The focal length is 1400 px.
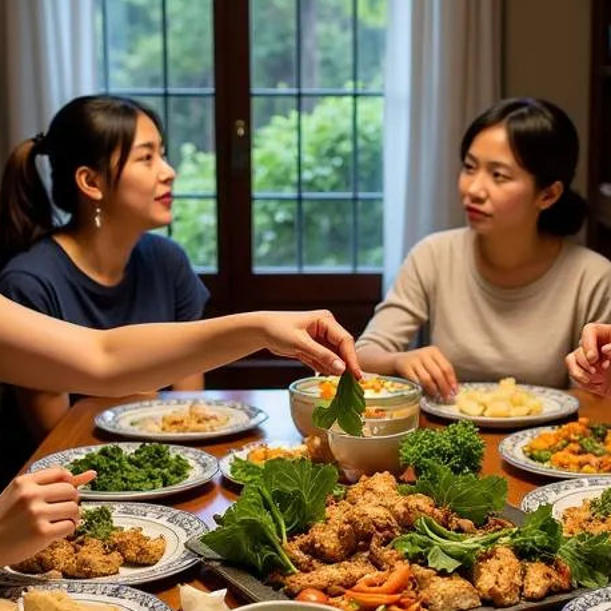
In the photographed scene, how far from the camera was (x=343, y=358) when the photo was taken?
213 centimetres

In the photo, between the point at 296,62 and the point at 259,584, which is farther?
the point at 296,62

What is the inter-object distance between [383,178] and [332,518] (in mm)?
3970

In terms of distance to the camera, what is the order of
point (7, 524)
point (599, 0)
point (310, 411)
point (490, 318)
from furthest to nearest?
point (599, 0) → point (490, 318) → point (310, 411) → point (7, 524)

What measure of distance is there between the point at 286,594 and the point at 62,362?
81 centimetres

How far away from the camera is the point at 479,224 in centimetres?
314

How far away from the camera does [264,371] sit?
5636mm

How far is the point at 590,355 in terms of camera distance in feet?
7.05

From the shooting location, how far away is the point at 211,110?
5.51m

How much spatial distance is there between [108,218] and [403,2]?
241 centimetres

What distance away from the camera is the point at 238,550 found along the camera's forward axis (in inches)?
63.2

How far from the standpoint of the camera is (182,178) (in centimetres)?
557

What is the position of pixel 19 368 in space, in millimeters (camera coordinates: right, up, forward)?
(-444, -99, 2217)

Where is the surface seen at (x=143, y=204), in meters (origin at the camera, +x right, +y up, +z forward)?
(-0.36, 0.23, 3.18)

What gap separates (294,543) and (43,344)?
0.74m

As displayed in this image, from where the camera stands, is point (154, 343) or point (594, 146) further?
point (594, 146)

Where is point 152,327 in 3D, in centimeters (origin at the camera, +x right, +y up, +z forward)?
(-25, -4, 230)

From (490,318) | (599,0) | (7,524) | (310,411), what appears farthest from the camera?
(599,0)

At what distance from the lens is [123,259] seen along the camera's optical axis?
326 cm

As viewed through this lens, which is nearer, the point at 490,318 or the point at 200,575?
the point at 200,575

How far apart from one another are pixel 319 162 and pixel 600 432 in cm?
348

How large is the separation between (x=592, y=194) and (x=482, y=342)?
2.38 metres

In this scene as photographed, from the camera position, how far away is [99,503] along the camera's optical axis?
6.28 feet
